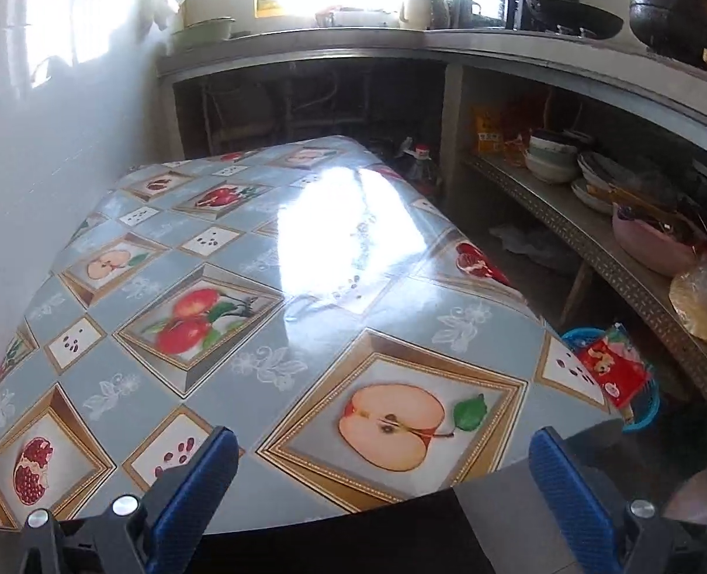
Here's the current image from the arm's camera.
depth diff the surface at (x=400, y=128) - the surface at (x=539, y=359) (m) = 1.329
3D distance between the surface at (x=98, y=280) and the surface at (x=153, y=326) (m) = 0.157
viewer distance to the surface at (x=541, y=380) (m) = 0.223
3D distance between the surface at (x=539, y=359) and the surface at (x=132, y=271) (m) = 0.437
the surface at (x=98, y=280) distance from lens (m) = 0.367
